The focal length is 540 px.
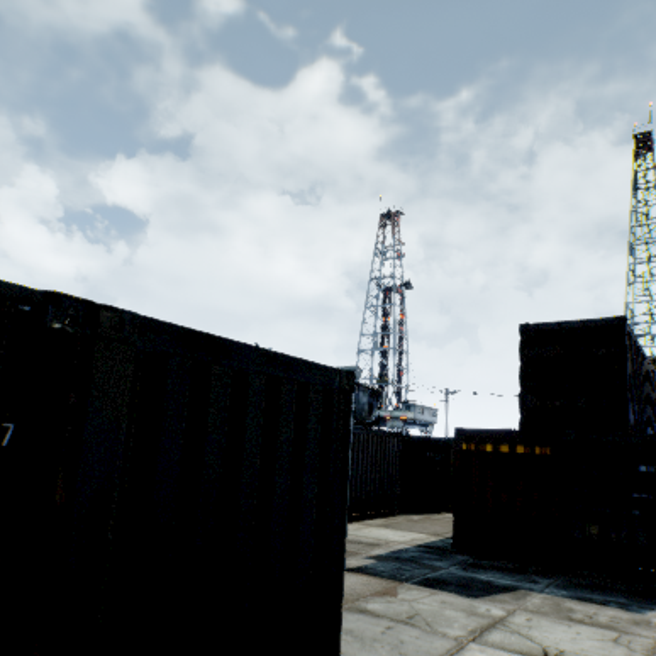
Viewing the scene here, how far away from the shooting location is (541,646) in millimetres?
6663

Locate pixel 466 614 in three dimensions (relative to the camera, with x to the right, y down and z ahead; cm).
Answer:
(208, 428, 784)

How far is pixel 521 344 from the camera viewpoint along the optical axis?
49.1 feet

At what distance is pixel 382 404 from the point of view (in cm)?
7180

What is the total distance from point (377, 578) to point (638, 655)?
4346mm

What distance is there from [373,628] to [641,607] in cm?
505

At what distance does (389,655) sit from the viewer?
6.07 m

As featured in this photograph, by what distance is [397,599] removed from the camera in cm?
843

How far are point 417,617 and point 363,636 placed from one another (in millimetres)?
1256

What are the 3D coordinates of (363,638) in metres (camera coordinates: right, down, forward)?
(0.46, 3.89, 6.57)

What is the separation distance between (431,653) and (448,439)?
644 inches

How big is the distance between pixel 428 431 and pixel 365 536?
2329 inches

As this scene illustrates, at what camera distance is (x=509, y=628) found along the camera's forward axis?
24.0ft

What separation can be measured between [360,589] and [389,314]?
66519 millimetres

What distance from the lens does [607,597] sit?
30.8 feet

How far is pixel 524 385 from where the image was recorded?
1472 centimetres

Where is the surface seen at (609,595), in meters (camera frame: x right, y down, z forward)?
(5.07, 4.85, 9.51)

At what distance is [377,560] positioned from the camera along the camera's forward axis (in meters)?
11.4
